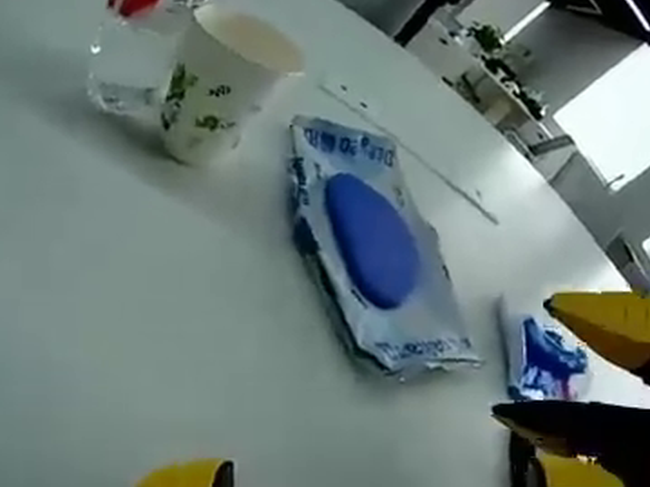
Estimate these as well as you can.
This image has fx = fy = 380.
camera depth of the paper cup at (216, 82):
17 cm
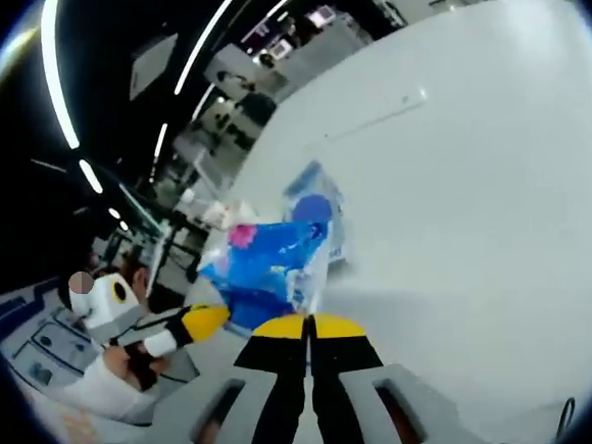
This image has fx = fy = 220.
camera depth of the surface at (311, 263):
14 cm
